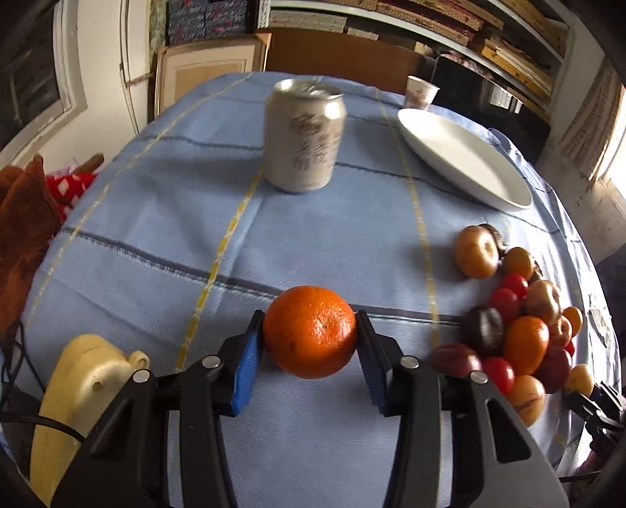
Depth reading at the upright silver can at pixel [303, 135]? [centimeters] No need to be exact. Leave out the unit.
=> 16
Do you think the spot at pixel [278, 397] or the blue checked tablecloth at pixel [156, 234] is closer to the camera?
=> spot at pixel [278, 397]
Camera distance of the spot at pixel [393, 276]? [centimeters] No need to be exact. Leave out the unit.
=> 17
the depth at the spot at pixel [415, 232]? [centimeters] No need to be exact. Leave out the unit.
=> 20
